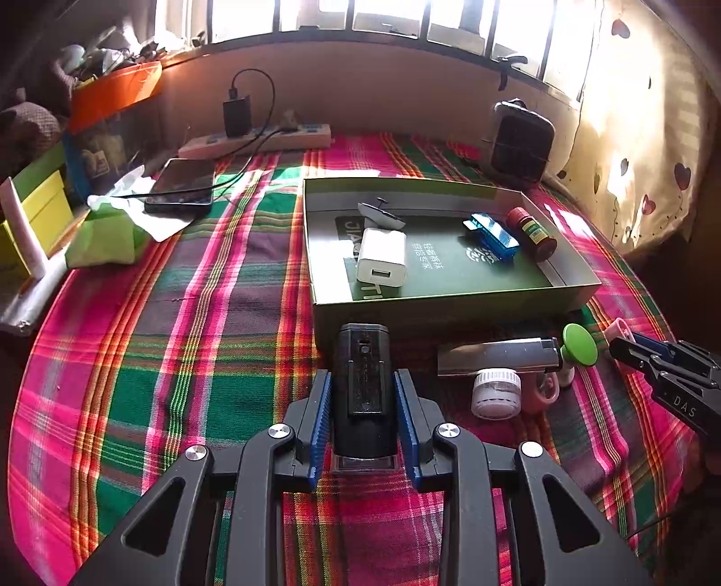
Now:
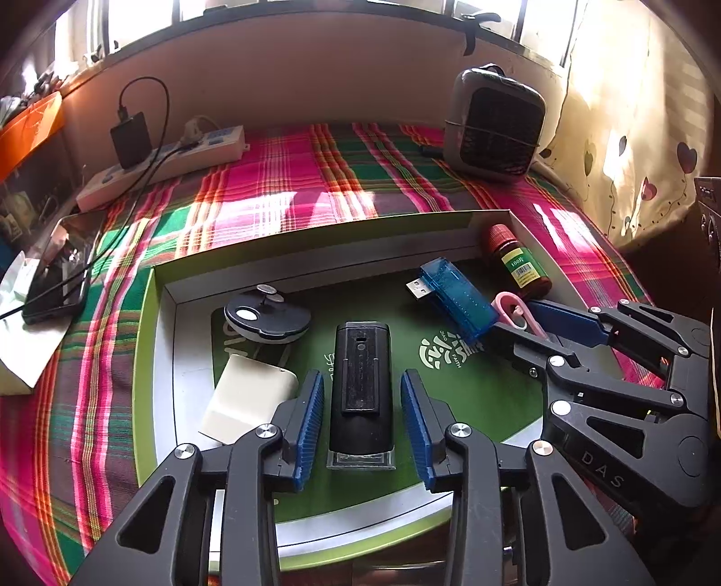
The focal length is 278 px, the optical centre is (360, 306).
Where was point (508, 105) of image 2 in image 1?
[526, 129]
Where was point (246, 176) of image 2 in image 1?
[339, 157]
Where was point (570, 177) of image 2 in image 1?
[581, 195]
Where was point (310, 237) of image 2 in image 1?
[401, 184]
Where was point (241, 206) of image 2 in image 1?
[342, 172]
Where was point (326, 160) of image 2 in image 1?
[396, 157]
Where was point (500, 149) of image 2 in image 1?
[520, 161]
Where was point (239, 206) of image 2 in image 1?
[341, 172]
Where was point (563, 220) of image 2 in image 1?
[568, 218]
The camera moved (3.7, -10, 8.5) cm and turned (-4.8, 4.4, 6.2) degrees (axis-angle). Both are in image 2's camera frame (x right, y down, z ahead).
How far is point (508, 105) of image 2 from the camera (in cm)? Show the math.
Same point in image 1: (526, 129)
Lens distortion: too large to triangulate
Depth ≈ 20.9 cm
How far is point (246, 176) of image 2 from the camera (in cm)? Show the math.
Same point in image 1: (339, 157)
Lens distortion: too large to triangulate
Depth ≈ 24.9 cm
